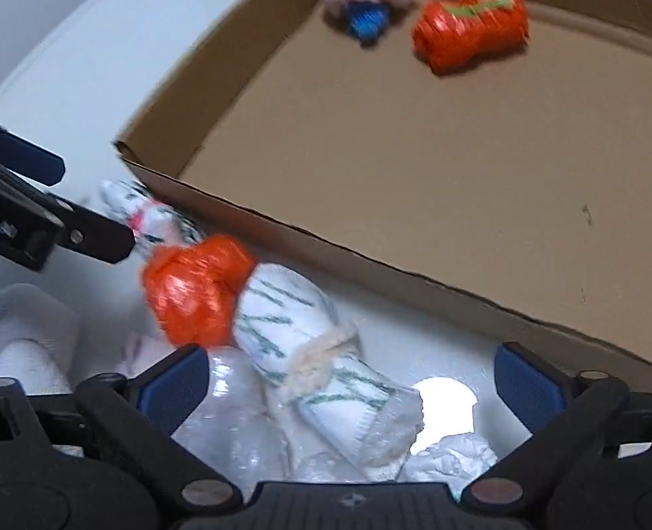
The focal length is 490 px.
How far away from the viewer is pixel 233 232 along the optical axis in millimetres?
223

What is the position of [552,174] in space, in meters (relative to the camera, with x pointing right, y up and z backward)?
(0.104, 0.041, -0.205)

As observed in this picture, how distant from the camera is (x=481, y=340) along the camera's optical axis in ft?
0.624

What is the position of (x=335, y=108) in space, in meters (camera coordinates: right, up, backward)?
(0.005, 0.081, -0.248)

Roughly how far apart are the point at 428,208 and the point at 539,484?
16.1 cm

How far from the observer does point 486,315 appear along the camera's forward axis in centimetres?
16.1

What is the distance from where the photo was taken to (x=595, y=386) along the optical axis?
84 mm

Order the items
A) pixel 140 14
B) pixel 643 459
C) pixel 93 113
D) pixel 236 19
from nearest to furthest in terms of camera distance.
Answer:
pixel 643 459 < pixel 236 19 < pixel 93 113 < pixel 140 14

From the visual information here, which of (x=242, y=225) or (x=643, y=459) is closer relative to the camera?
(x=643, y=459)

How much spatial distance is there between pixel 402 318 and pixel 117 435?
145 mm

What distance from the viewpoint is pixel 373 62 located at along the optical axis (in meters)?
0.257

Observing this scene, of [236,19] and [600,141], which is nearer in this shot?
[600,141]

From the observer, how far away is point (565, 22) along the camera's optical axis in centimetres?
24.5

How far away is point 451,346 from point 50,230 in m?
0.157

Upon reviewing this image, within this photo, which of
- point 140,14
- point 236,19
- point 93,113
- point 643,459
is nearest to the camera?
point 643,459

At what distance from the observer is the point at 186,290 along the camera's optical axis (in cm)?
18.6

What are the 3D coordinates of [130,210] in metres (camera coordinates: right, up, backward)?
(-0.096, 0.026, -0.227)

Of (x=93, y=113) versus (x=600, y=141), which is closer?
(x=600, y=141)

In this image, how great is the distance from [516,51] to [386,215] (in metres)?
0.131

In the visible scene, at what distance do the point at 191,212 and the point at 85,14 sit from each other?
31.7 cm

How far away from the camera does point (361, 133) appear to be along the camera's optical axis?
9.31 inches

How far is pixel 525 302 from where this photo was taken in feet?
0.598

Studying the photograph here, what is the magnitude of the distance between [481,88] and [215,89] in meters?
0.145
